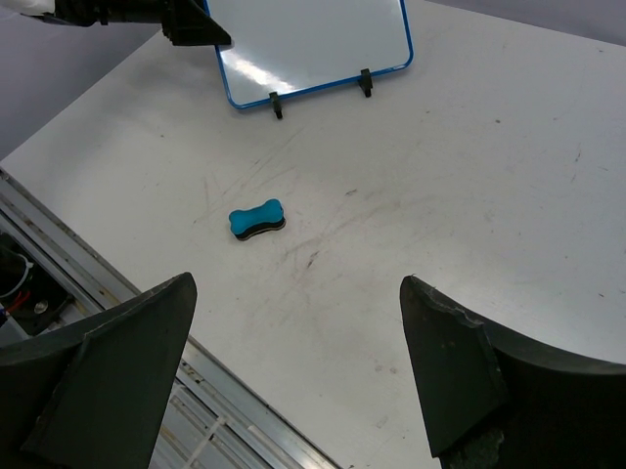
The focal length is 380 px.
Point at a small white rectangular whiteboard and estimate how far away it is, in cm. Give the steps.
Location: (294, 48)
Endpoints: (217, 56), (404, 16)
Apparent size = √((404 − 217)² + (56 − 16)²) = 191 px
True size ≈ 29.6 cm
Depth = focal length × true size ÷ apparent size = 380 × 29.6 ÷ 191 = 58.9 cm
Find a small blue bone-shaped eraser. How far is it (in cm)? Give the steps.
Location: (261, 219)
Endpoints: (231, 227), (282, 212)
Apparent size = √((282 − 231)² + (227 − 212)²) = 53 px
True size ≈ 7.1 cm
Depth = focal length × true size ÷ apparent size = 380 × 7.1 ÷ 53 = 50.9 cm
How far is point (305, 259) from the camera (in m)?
0.489
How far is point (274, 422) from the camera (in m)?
0.405
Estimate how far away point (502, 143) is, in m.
0.520
